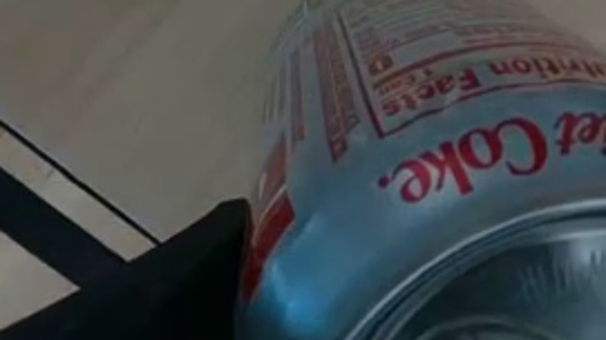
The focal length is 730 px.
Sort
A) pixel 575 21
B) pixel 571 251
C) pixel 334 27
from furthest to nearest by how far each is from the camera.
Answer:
pixel 575 21 > pixel 334 27 > pixel 571 251

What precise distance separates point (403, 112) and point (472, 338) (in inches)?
0.90

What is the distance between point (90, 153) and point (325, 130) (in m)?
0.13

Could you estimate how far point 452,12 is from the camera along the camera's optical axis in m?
0.10

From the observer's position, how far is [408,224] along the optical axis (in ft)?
0.21

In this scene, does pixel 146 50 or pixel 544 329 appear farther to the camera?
pixel 146 50

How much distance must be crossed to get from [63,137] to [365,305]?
14.8cm

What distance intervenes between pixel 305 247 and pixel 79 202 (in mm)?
144

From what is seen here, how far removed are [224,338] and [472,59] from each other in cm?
4.5

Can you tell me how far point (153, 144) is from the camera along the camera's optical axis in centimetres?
19.4

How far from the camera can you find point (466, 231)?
0.201 ft

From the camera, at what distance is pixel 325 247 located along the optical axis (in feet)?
0.23

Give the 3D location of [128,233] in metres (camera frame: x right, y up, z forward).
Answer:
(-0.045, -0.017, 0.206)

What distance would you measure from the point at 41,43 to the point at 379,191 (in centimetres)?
14.5

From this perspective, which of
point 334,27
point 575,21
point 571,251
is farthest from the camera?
point 575,21

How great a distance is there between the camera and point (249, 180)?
195mm

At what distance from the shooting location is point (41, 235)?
0.550 ft

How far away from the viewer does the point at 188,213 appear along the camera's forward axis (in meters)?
0.20

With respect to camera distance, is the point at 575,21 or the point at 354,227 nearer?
the point at 354,227

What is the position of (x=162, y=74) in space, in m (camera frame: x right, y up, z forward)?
(-0.034, 0.024, 0.189)

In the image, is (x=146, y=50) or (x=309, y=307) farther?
(x=146, y=50)

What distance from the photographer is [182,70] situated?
0.619 ft

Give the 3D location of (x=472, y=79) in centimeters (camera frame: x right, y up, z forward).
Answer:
(1.7, 0.9, 7.2)
